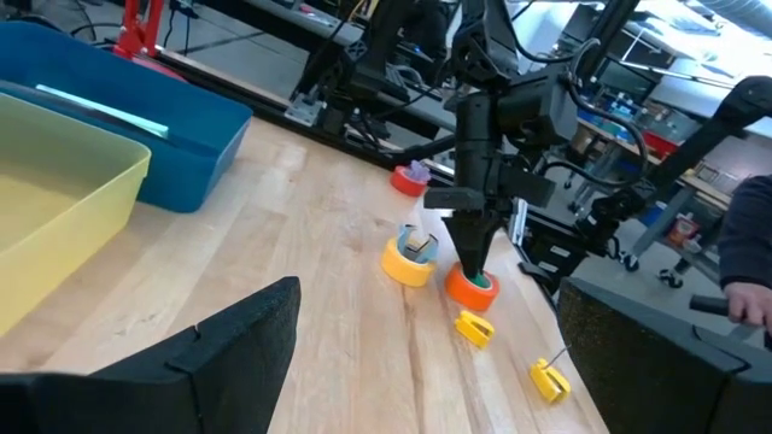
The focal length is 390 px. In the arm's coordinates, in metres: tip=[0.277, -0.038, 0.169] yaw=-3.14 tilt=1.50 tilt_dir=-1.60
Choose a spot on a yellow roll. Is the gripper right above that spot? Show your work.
Yellow roll: at (405, 264)
Spot straight below the gripper: below the picture
Offset right in the picture ≈ 0.069 m
Offset up in the picture ≈ 0.278 m
Picture right, in the arm's axes = (cos(yaw), sin(yaw)) = (cos(-3.14), sin(-3.14)) = (-1.000, -0.002)
Picture up, in the arm's axes = (-sin(yaw), cos(yaw)) = (0.002, -1.000)
Move = offset right × picture right + offset up × picture up = 0.069 × (-1.000, -0.002) + 0.278 × (0.002, -1.000) = (-0.068, -0.278) m
Goal = tip + move = (0.277, -0.038) + (-0.068, -0.278) = (0.209, -0.316) m
Distance to move = √((-0.068)² + (-0.278)²) = 0.286 m
Lined up (within 0.02 m)? 0.286 ≥ 0.02, so no
